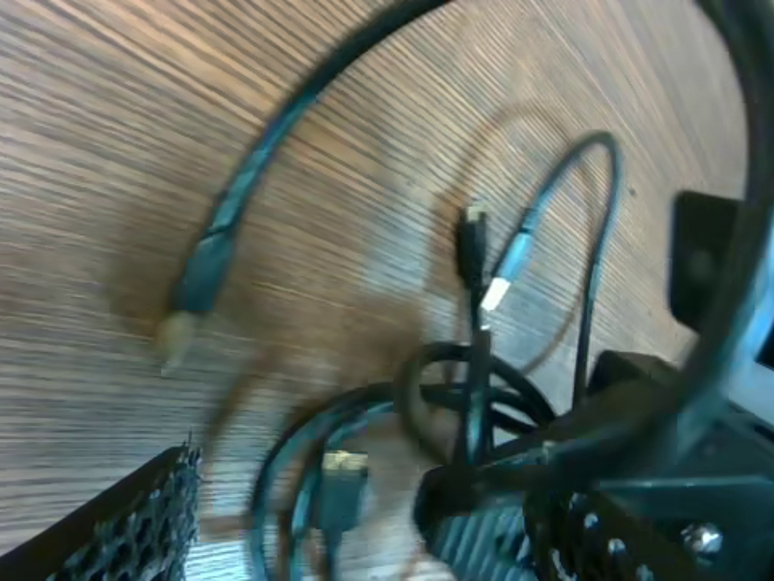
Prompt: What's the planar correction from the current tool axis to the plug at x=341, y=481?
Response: left 0.3 inches / down 2.0 inches

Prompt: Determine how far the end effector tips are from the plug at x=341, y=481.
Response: 2.8 inches

